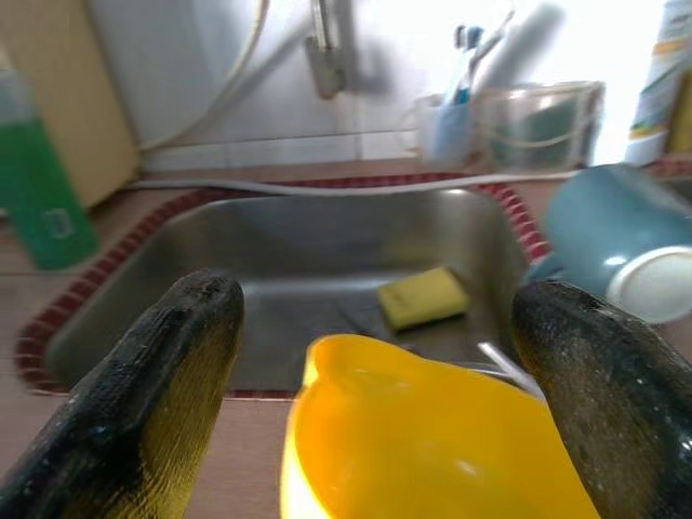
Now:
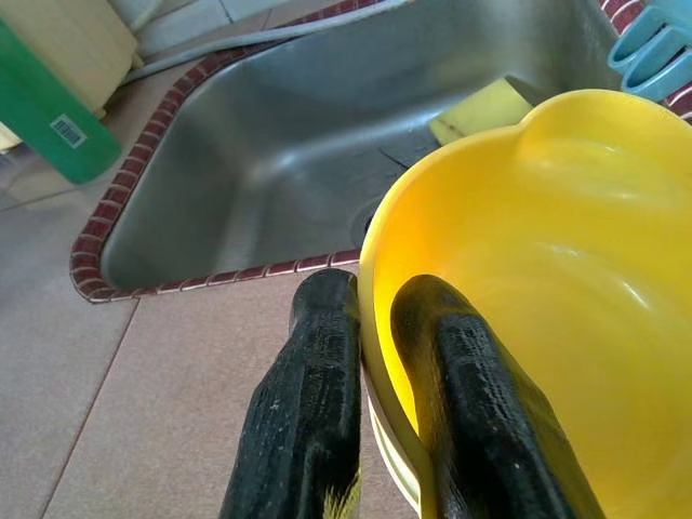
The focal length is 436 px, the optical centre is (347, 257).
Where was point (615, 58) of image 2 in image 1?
[529, 281]
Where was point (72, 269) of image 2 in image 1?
[17, 354]
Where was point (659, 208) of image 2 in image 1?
hidden
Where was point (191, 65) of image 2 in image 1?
[185, 192]
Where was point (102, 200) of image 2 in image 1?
[66, 291]
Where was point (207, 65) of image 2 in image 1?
[198, 195]
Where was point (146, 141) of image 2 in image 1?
[125, 246]
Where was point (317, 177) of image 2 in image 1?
[268, 313]
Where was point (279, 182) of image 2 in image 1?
hidden
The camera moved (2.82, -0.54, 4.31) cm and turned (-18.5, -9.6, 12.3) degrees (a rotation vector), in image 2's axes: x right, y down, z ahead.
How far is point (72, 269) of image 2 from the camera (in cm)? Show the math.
Same point in image 1: (17, 354)
Lens distortion: small
With the camera's turn undone = (17, 354) rotated by (18.5, 9.6, -12.3) degrees = (139, 262)
Shift in x = 139 − 72 = 67 px
Pixels from centre = 139 − 347 = -208 px
Depth = (focal length × move right − pixels from centre × move ahead) / shift = (436 × 2.82 − (-208) × 4.31) / 67 = (1229.52 − (-896.48)) / 67 = 2126 / 67 = 31.7 cm
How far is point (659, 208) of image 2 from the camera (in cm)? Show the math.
Same point in image 1: hidden, so can't triangulate
Depth by eye ≈ 13.1 cm
